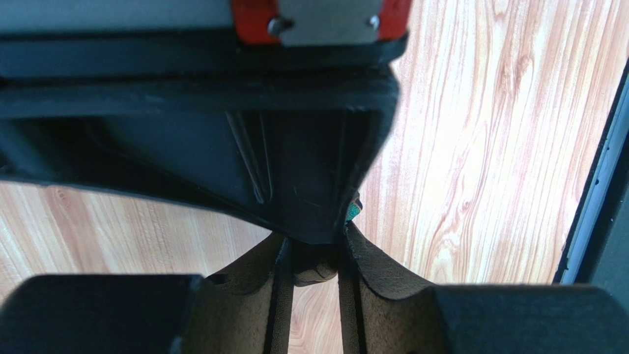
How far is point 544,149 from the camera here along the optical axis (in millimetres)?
169

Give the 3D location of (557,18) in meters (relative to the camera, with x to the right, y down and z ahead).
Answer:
(0.107, -0.072, 0.142)

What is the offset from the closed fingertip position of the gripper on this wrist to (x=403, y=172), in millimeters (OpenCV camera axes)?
(43, -23, 10)

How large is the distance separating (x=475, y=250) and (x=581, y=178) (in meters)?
0.07

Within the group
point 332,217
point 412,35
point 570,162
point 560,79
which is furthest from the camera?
point 570,162

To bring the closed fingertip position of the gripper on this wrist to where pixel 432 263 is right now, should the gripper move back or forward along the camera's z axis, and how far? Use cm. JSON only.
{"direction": "forward", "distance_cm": 3.8}

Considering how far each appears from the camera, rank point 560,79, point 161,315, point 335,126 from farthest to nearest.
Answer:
1. point 560,79
2. point 335,126
3. point 161,315

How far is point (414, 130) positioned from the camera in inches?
5.97

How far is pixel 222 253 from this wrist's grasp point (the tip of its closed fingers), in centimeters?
5.2

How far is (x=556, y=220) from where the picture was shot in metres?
0.19

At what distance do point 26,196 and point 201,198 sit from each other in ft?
0.35

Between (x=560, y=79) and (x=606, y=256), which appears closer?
(x=560, y=79)

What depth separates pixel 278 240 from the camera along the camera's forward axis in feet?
0.35

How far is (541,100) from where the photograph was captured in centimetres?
15.7

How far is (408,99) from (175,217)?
12.1 centimetres

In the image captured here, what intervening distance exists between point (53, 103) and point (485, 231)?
19.9cm

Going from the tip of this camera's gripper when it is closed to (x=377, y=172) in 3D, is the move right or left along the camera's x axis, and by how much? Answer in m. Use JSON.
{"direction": "right", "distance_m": 0.030}

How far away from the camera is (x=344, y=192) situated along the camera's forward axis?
8.4 cm

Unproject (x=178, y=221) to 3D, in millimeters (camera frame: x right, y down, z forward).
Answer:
(-66, 20, 150)

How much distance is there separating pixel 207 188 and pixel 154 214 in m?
0.08

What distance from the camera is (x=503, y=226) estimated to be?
185 mm

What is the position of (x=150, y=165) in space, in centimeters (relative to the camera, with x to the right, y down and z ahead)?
(-3.8, -0.3, 7.2)

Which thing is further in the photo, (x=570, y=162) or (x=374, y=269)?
(x=570, y=162)

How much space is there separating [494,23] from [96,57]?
0.15 metres

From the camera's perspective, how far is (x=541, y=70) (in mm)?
150

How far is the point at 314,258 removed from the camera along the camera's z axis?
0.371ft

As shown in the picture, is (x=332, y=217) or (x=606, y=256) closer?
(x=332, y=217)
